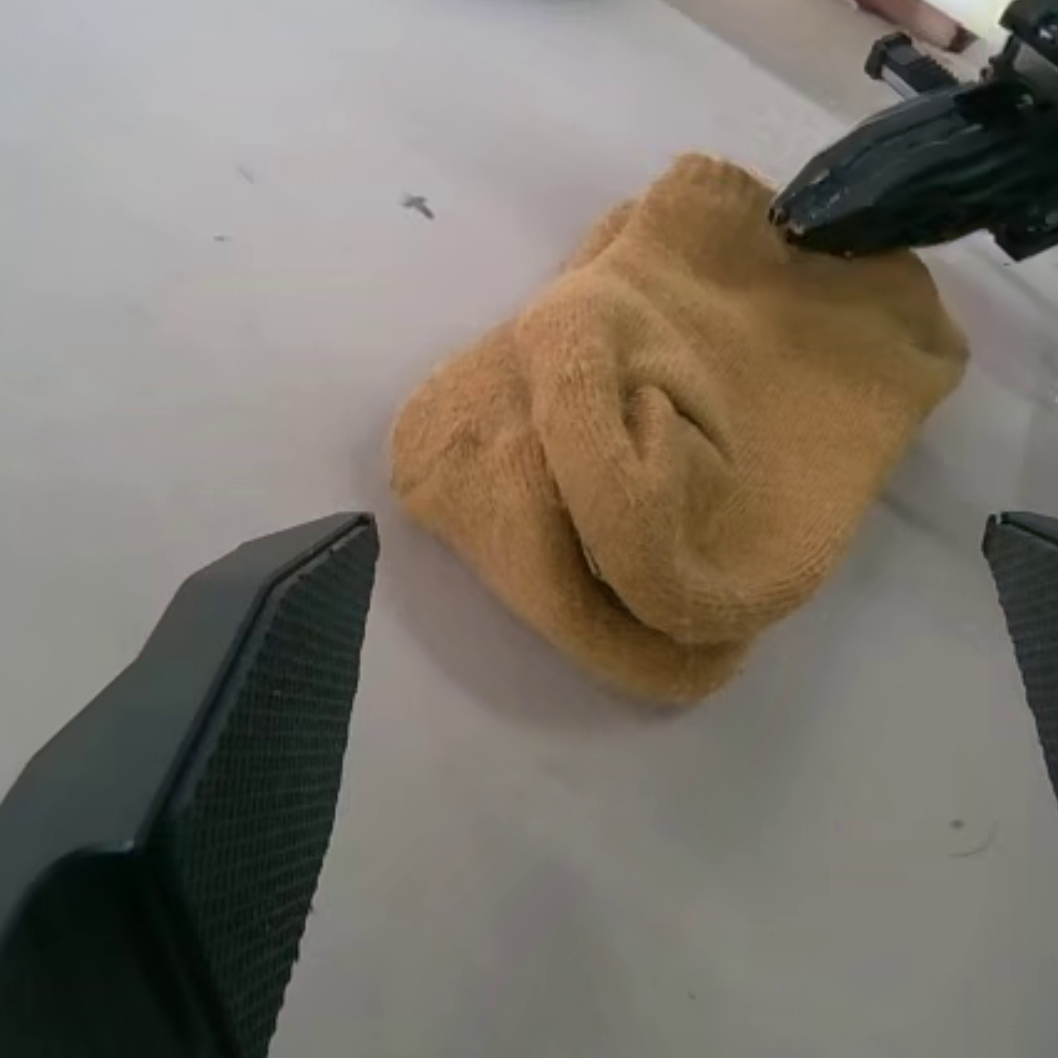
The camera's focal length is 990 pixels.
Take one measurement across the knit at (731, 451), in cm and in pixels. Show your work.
Physical size ≈ 7.2 cm
Endpoints: (555, 281), (839, 556)
Size in the image = sqrt((839 - 555)^2 + (556 - 281)^2) = 395 px
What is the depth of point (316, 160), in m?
0.230
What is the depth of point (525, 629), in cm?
15.6
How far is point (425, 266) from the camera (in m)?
0.218
